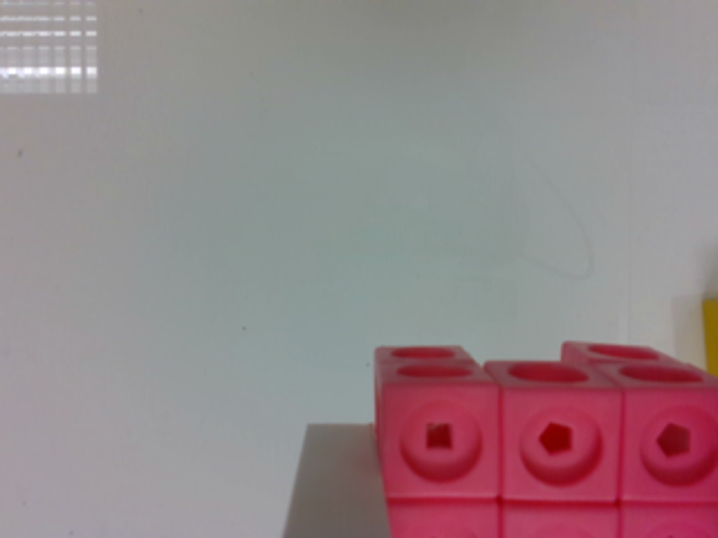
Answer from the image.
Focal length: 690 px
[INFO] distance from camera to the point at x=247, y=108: 29.6 cm
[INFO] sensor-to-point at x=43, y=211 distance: 29.7 cm
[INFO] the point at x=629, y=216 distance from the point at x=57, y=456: 26.9 cm
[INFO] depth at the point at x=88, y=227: 29.8 cm
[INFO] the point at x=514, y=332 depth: 30.1 cm
